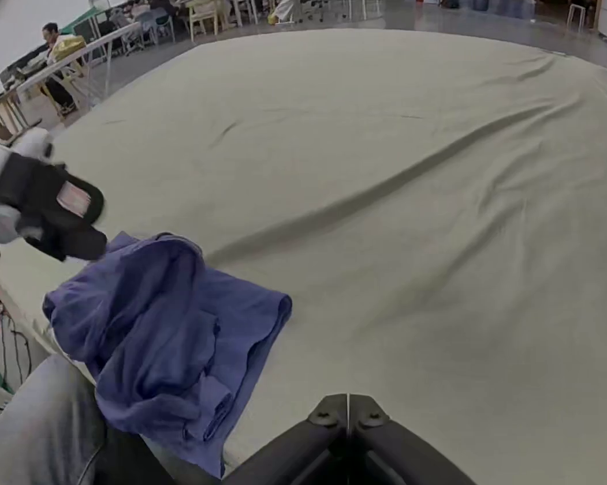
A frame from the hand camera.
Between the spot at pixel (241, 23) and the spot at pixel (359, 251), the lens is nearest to the spot at pixel (359, 251).
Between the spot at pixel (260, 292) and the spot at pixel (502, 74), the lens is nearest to the spot at pixel (260, 292).
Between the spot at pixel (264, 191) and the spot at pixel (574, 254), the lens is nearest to the spot at pixel (574, 254).
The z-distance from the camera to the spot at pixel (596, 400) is 19 centimetres.
